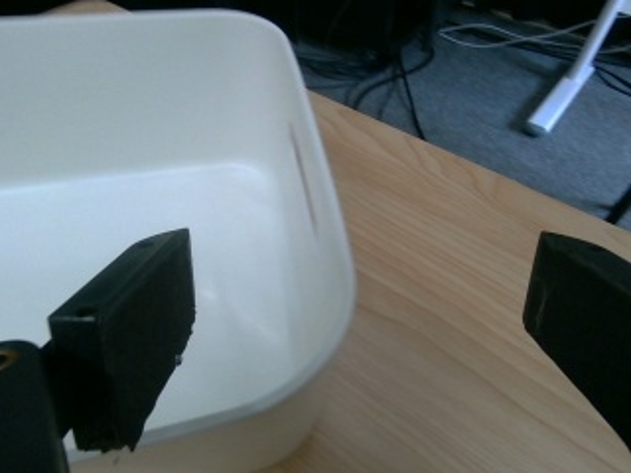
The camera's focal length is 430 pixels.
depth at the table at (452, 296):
22 cm
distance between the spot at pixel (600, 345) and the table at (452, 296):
15 cm
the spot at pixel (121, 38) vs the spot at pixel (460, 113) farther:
the spot at pixel (460, 113)
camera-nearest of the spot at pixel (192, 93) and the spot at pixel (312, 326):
the spot at pixel (312, 326)
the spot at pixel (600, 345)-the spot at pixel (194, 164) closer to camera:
the spot at pixel (600, 345)
